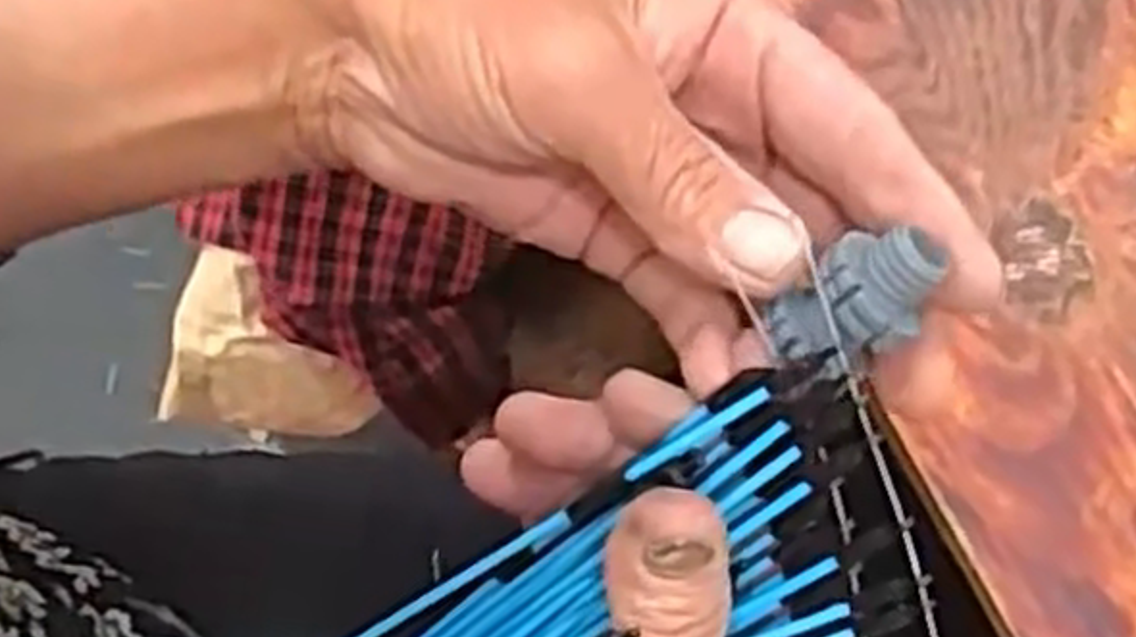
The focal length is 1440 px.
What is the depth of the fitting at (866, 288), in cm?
28.2
